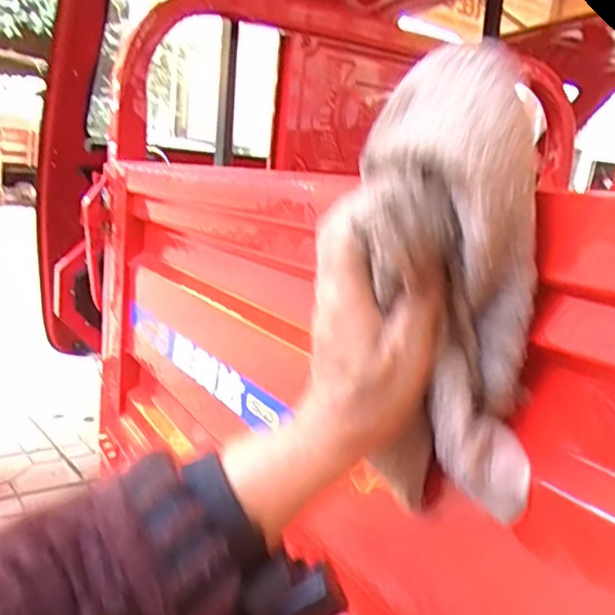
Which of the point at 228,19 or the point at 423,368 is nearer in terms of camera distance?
the point at 423,368

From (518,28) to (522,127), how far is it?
2.462 m

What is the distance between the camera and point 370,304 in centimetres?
32.8

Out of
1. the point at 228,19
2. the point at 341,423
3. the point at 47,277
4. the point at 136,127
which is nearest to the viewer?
the point at 341,423

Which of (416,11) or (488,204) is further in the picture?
(416,11)

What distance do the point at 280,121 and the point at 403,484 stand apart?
862 mm

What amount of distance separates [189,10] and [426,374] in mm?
884

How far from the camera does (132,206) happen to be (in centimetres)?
96.2

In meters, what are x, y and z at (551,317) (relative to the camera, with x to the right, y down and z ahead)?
(0.123, 0.005, 0.317)

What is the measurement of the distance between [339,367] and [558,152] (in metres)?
1.366

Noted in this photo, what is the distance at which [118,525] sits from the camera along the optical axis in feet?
0.978

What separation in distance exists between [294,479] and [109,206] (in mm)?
788

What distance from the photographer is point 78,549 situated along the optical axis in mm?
294

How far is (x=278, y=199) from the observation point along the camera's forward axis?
49.83 inches

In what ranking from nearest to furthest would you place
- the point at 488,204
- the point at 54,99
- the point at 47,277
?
the point at 488,204, the point at 54,99, the point at 47,277

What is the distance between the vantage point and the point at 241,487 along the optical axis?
0.329 metres

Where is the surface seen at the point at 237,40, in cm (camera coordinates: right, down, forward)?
(-12.0, -46.0, 108.2)

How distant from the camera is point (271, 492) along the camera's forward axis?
32.8 cm

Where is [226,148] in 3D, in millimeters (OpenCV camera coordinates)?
(-151, -298, 1175)

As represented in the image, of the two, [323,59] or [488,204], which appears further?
[323,59]

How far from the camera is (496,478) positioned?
0.323 meters

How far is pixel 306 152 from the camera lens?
3.859 ft

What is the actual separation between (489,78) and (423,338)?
0.130 metres
